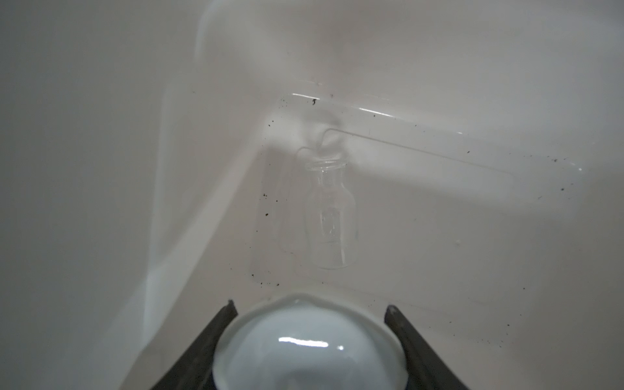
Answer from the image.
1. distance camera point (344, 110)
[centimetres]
~18.8 cm
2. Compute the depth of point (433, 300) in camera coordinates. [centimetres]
~21.3 cm
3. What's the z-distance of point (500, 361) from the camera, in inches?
~8.7 in
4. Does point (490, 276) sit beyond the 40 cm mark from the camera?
No
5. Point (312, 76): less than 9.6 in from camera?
Yes
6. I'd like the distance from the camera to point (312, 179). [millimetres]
~201 mm
